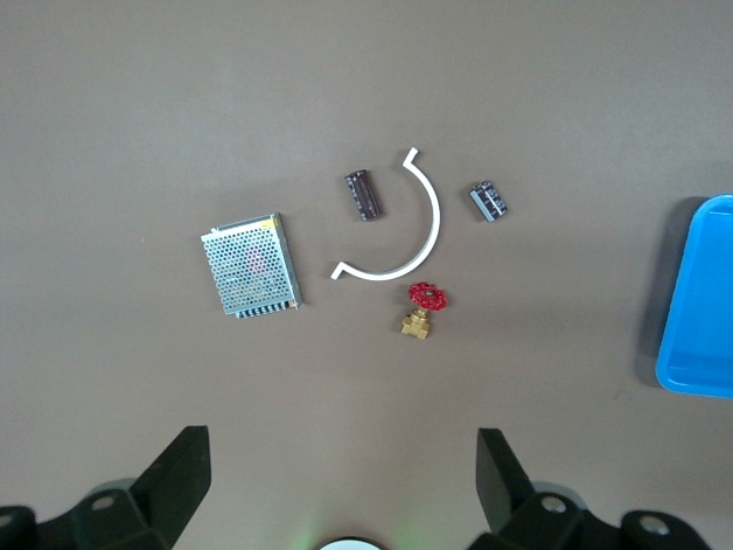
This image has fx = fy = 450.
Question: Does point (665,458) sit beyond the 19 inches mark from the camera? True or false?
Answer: true

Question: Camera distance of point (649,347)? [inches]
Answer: Depth: 24.4 inches.

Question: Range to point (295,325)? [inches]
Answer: Approximately 25.4 inches.

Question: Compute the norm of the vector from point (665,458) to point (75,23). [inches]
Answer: Looks like 39.6 inches.

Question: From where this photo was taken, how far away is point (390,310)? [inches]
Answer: About 24.9 inches from the camera.

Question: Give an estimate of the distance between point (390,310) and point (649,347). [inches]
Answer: The distance is about 14.3 inches.

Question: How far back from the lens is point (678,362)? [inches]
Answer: Close to 24.3 inches.

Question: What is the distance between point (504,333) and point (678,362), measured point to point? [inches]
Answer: I get 9.6 inches.

